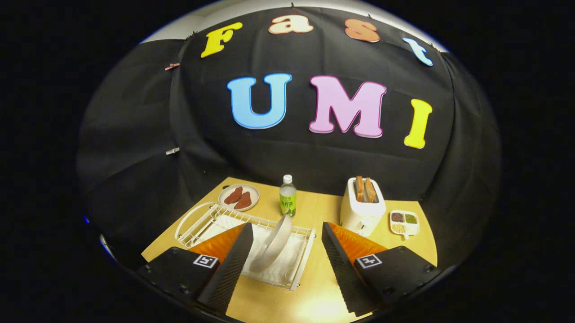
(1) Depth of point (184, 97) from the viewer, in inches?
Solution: Around 25.8 inches.
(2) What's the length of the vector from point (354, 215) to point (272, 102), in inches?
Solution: Around 24.3 inches.
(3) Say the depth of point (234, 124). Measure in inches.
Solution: Around 27.5 inches.
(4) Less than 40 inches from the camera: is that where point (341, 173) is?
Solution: Yes.
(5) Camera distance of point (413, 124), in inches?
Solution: Around 20.2 inches.
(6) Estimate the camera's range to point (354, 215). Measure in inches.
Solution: Around 15.6 inches.
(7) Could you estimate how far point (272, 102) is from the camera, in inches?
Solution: Around 24.0 inches.
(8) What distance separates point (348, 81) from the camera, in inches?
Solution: Around 19.8 inches.
